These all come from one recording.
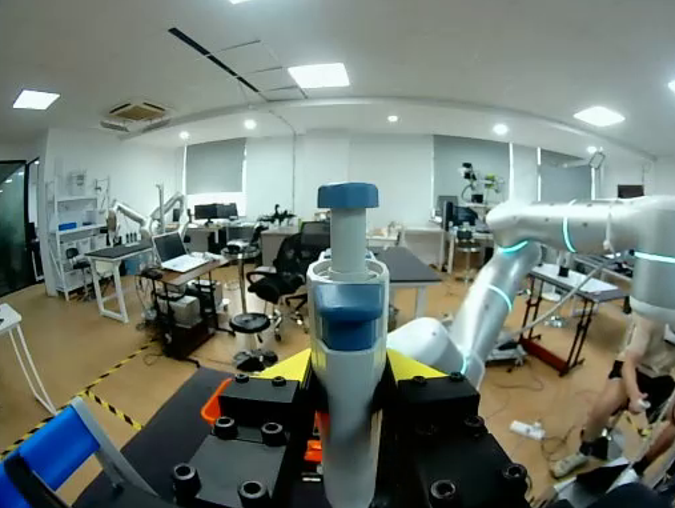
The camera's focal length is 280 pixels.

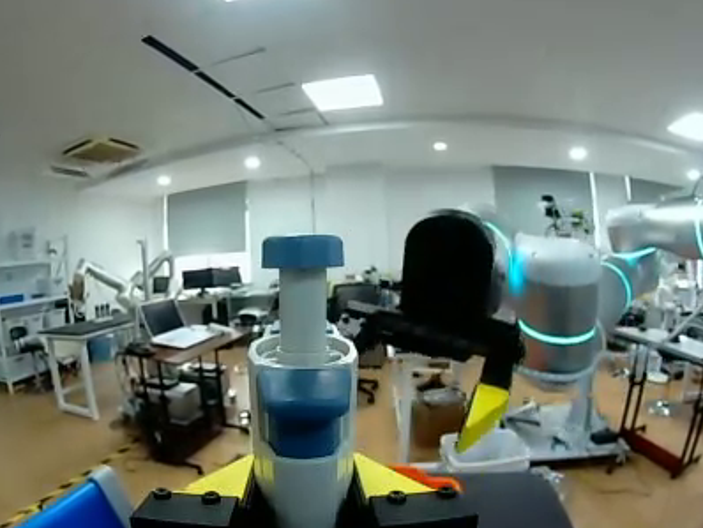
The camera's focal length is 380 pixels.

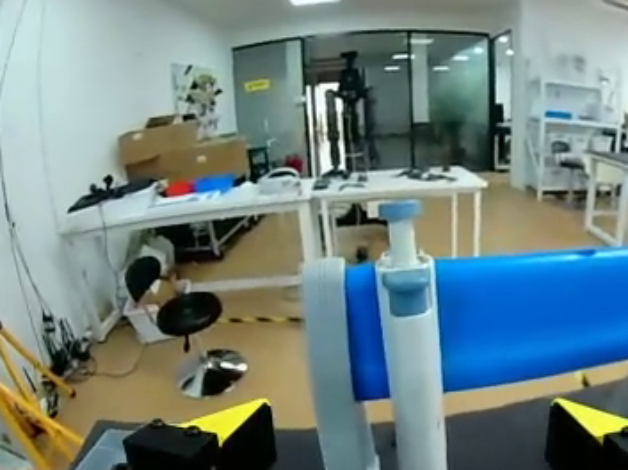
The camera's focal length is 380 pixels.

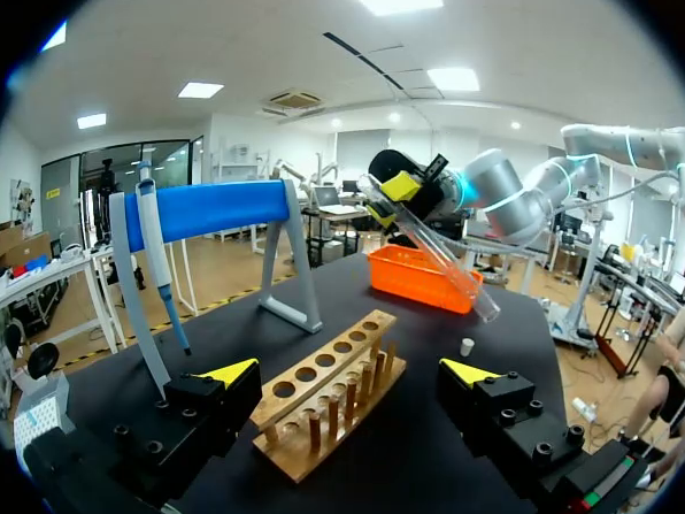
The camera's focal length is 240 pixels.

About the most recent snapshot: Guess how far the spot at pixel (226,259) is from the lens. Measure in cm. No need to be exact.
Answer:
About 320 centimetres from the camera.
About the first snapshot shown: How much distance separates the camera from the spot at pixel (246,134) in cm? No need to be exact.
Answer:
I'd estimate 482 centimetres.
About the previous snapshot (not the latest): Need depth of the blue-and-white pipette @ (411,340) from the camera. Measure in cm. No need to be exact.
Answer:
Depth: 14 centimetres.
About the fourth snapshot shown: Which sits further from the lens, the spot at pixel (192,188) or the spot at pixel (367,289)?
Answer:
I'd go with the spot at pixel (367,289).
